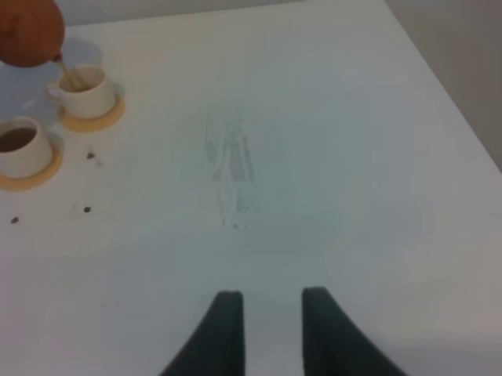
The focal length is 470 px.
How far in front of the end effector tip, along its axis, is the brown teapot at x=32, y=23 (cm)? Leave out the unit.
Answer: 35
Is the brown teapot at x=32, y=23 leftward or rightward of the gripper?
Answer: left
